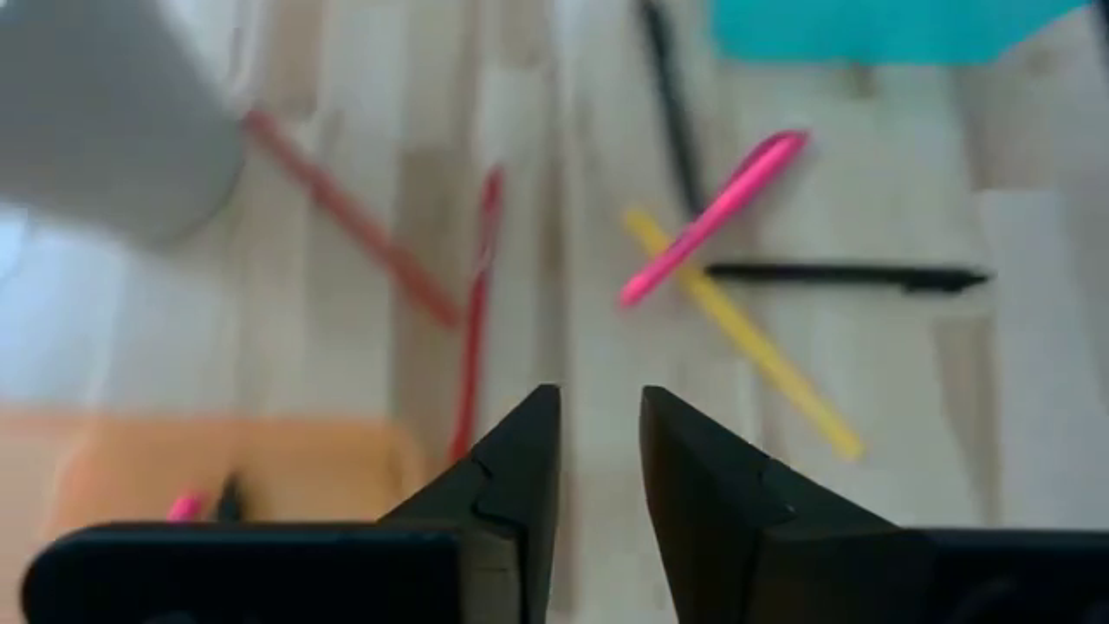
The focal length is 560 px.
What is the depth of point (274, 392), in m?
0.265
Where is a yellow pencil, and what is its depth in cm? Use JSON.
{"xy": [752, 344], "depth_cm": 27.7}
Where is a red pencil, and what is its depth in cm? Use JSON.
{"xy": [333, 198], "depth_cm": 28.7}
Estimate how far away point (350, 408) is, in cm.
26.5
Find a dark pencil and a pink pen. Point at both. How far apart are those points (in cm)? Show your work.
Dark pencil: pixel (919, 278), depth: about 28.0 cm
Pink pen: pixel (775, 153), depth: about 28.8 cm
Difference across the image: about 9.5 cm
Depth difference = 28.8 - 28.0 = 0.8 cm
Straight-line distance = sqrt(difference across the image^2 + depth difference^2) = sqrt(9.5^2 + 0.8^2) = 9.5 cm
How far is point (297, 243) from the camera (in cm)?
28.2
